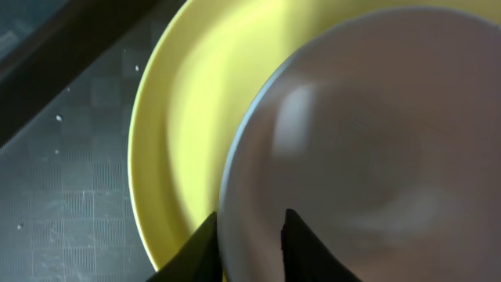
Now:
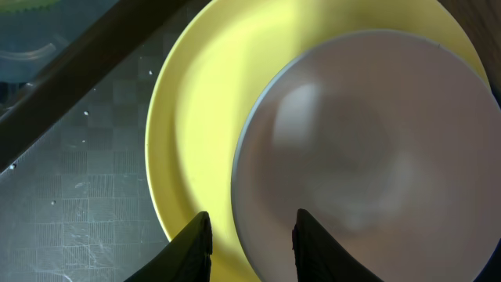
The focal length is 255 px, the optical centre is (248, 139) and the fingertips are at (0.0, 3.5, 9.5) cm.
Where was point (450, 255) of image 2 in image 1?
out of view
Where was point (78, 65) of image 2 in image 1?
[46, 59]
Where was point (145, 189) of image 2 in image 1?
[131, 210]
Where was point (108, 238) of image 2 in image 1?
[88, 267]
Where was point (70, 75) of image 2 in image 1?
[36, 71]
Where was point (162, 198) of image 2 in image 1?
[150, 222]
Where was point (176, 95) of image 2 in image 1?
[167, 98]
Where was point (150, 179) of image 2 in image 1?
[134, 199]
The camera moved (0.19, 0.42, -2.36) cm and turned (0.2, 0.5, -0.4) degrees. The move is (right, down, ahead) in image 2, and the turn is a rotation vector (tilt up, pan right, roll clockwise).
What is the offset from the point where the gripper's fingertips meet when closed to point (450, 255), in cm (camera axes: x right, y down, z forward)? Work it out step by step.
Same point in image 1: out of view, so can't triangulate
Depth by eye ≈ 12.4 cm
Right of the camera ≈ 10.0 cm
Down from the camera ≈ 5.7 cm
From the fingertips = (right, down, depth) - fingertips = (10.0, 5.7, 12.4) - (0.0, 3.5, 9.5) = (10.0, 2.2, 2.9) cm
If I closed now, would that point be between the fingertips? no
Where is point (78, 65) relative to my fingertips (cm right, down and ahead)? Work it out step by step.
Same point in image 1: (46, 59)
Lens distortion: small
With the camera's turn undone = (46, 59) rotated by (-0.2, -0.5, 0.4) degrees = (43, 58)
Disparity in x = 43 - 78 = -35 px
Pixels from centre = 43 - 248 = -205 px
Depth = (focal length * move right - pixels from centre * move ahead) / disparity = (255 * 0.19 - (-205) * (-2.36)) / (-35) = (48.45 - 483.8) / (-35) = -435.35 / (-35) = 12.4 cm
Right of the camera = (x - centre x) * depth / focal length = (78 - 248) * 12.4 / 255 = -8.3 cm
Down from the camera = (y - centre y) * depth / focal length = (65 - 139) * 12.4 / 255 = -3.6 cm
From the fingertips = (right, down, depth) - fingertips = (-8.3, -3.6, 12.4) - (0.0, 3.5, 9.5) = (-8.3, -7.1, 2.9) cm
If I closed now, would that point be between the fingertips? no
